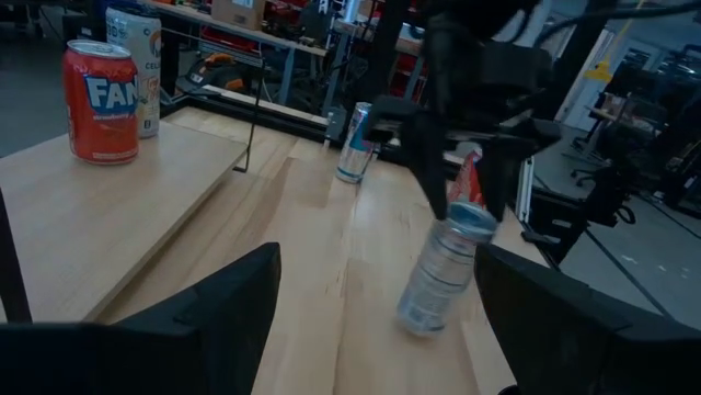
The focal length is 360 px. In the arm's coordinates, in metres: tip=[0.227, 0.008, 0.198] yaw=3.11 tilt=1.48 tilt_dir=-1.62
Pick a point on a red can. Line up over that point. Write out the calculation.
Red can: pixel (101, 87)
Where the gripper would land: below the picture
Error right in the picture ≈ -0.261 m
Error up in the picture ≈ 0.275 m
Picture right, in the arm's axes = (cos(yaw), sin(yaw)) = (cos(3.11), sin(3.11)) = (-1.000, 0.032)
Picture up, in the arm's axes = (-sin(yaw), cos(yaw)) = (-0.032, -1.000)
Move = error right × picture right + error up × picture up = -0.261 × (-1.000, 0.032) + 0.275 × (-0.032, -1.000) = (0.252, -0.283) m
New position = tip + move = (0.227, 0.008) + (0.252, -0.283) = (0.479, -0.275) m
Length of the move = √(0.252² + (-0.283)²) = 0.379 m
Lined up to begin with (within 0.02 m)? 0.379 ≥ 0.02, so no
